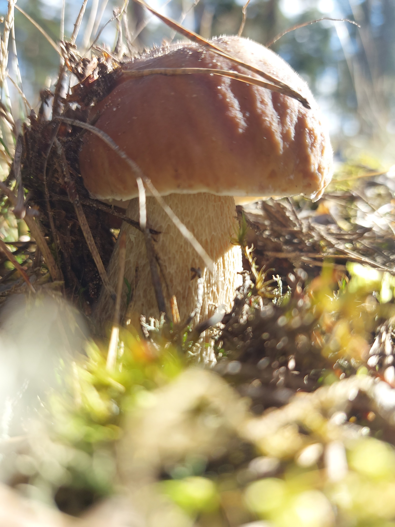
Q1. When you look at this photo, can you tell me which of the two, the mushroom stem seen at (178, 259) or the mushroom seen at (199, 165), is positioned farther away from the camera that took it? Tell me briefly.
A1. The mushroom stem sits farther back.

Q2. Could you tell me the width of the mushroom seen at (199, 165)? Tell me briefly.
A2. I'd say 7.5cm.

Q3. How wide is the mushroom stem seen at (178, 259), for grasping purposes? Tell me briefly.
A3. I'd estimate 5.0cm.

